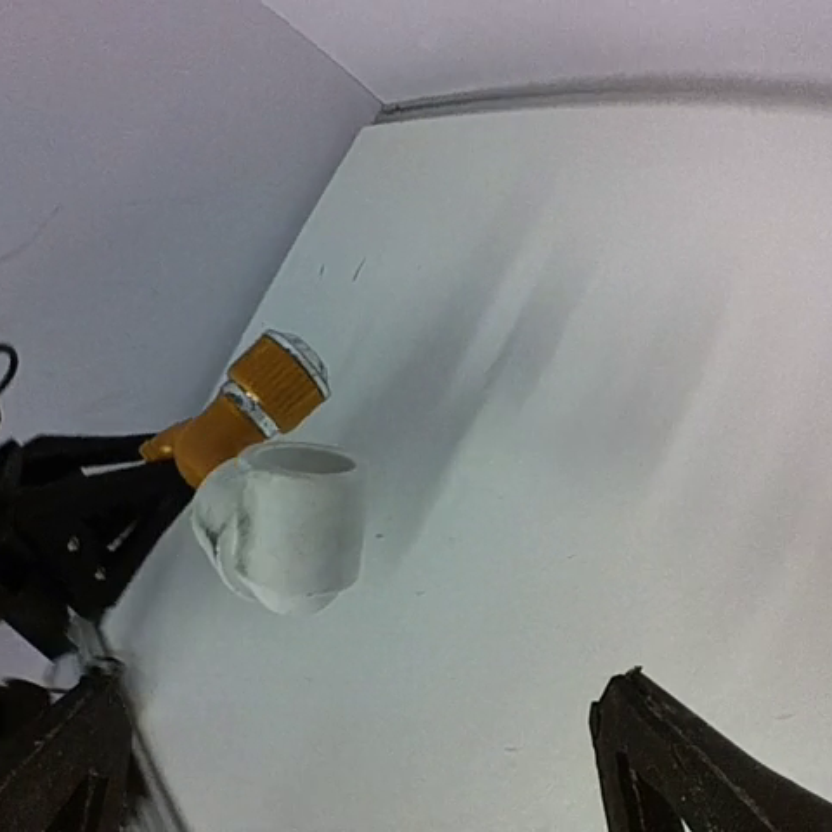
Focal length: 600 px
The white elbow fitting at (286, 520) — how far ahead of the fingertips along the approach axis?
Answer: 3.0 in.
is the white elbow fitting at (286, 520) on the gripper's right side
Answer: No.
